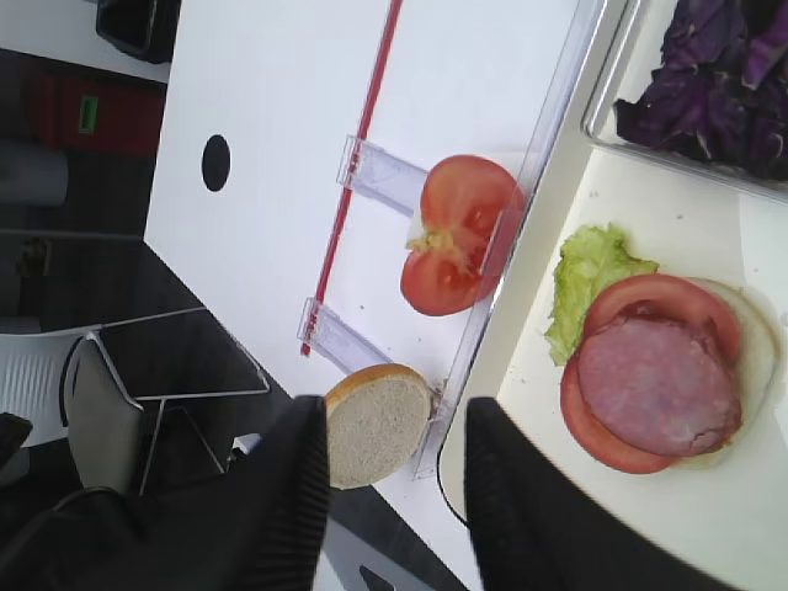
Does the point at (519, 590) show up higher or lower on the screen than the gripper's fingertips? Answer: Lower
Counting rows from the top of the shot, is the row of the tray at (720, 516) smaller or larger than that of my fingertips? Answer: Larger
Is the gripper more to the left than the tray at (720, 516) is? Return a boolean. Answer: True
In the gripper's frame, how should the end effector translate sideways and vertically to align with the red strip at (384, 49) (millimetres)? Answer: left: 7 and up: 66
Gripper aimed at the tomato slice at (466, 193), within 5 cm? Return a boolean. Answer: True
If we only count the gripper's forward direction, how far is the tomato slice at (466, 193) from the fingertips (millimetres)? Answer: 221
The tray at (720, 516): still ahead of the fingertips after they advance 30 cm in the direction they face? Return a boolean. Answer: False
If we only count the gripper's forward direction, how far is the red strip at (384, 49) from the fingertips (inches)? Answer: 14.5
